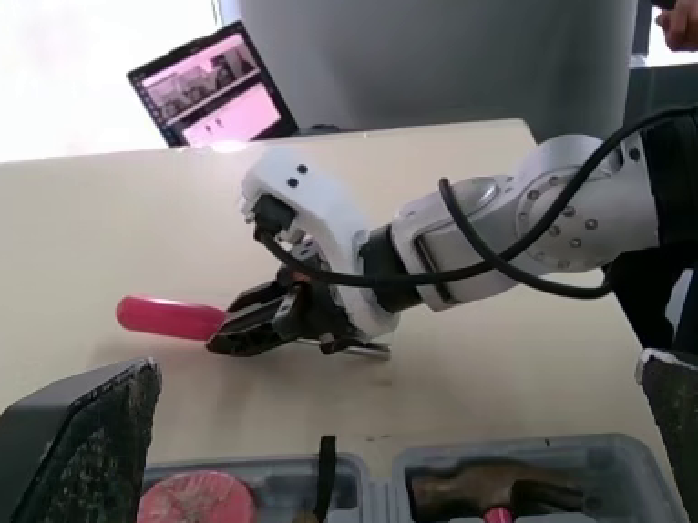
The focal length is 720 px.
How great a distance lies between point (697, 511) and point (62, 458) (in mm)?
76

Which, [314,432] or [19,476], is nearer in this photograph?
[19,476]

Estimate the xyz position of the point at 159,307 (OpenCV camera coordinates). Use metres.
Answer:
(-0.115, 0.028, 0.431)

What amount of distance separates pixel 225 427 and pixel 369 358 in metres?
0.09

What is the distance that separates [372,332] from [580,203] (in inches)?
5.02

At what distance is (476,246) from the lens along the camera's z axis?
331 millimetres

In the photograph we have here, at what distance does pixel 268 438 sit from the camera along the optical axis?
0.37 meters

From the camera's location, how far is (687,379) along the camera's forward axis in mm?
92

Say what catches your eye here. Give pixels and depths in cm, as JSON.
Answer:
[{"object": "laptop", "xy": [208, 79], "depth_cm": 109.5}]

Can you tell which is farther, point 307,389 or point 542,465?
point 307,389

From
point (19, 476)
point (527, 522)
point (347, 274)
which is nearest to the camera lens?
point (19, 476)

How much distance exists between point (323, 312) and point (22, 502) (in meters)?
0.32

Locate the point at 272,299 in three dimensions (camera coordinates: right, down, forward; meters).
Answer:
(-0.043, 0.022, 0.403)

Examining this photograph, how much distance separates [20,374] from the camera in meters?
0.44

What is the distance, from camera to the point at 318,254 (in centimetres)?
36.7

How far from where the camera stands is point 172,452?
0.37 m

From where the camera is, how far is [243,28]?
46.68 inches

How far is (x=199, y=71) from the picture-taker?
108.5cm
